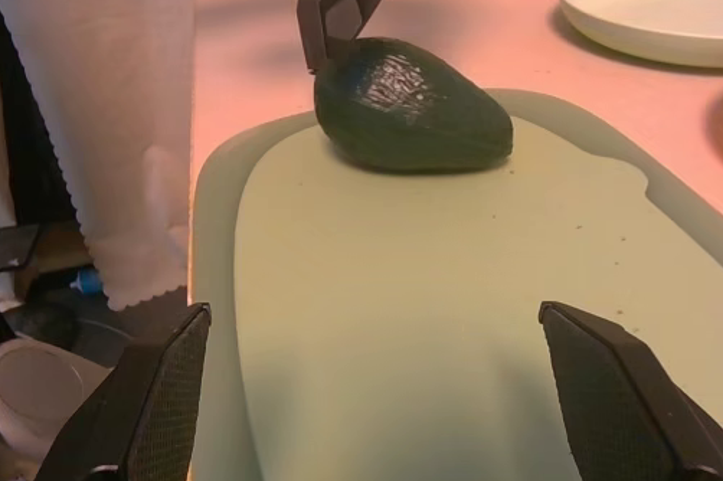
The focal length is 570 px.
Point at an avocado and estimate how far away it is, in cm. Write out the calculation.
Location: (396, 108)
Endpoints: (316, 105), (500, 105)
Apparent span = 500 − 316 = 184 px
True span ≈ 7.8 cm
Distance = focal length × true span ÷ apparent span = 570 × 7.8 ÷ 184 = 24.2 cm
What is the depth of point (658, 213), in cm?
22.4
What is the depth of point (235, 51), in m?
0.375
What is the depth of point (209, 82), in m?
0.342
